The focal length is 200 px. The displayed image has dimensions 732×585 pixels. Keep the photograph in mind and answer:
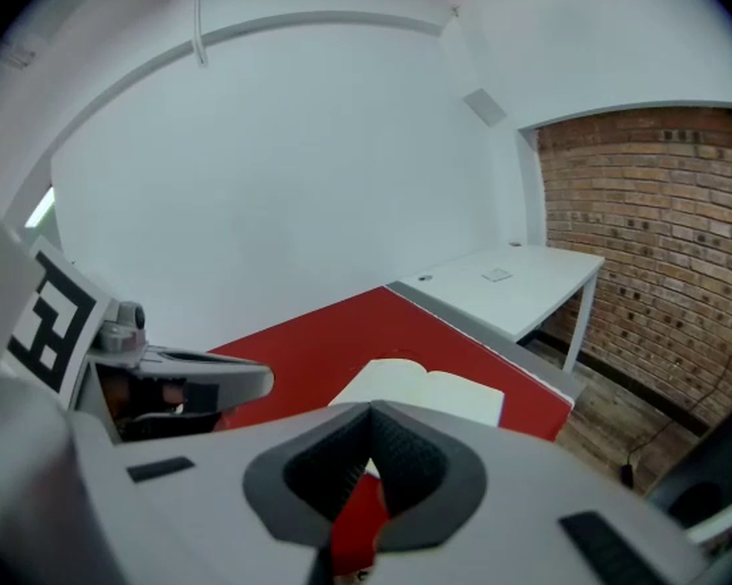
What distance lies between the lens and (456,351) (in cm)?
42.0

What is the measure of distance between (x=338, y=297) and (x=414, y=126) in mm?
873

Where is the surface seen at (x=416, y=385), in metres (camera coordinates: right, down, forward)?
(0.094, 0.174, 0.347)

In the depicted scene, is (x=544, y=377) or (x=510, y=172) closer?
(x=544, y=377)

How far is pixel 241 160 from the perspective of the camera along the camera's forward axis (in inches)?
24.55

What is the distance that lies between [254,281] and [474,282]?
33.98 inches

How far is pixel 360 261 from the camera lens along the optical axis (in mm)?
867

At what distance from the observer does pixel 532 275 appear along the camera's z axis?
62.5 centimetres

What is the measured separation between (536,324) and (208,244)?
1.12 meters

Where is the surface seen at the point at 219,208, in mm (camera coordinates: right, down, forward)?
(-562, -328, 645)

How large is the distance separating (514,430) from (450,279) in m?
0.64

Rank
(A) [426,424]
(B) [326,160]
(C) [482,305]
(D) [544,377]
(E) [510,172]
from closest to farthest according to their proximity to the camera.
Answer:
1. (A) [426,424]
2. (D) [544,377]
3. (C) [482,305]
4. (B) [326,160]
5. (E) [510,172]

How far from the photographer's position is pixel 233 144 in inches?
23.48

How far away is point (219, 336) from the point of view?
75.6 cm

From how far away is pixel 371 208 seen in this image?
2.692ft

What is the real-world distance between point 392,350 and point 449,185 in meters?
0.86

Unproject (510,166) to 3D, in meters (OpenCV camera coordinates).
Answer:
(0.802, -0.719, 0.881)

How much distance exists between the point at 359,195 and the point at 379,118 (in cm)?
37.2

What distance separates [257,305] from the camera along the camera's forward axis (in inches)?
30.73

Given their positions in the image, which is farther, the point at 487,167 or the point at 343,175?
the point at 487,167

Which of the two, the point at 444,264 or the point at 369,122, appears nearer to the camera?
the point at 369,122

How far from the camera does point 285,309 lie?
2.692 ft

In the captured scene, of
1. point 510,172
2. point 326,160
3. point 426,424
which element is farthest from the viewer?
point 510,172
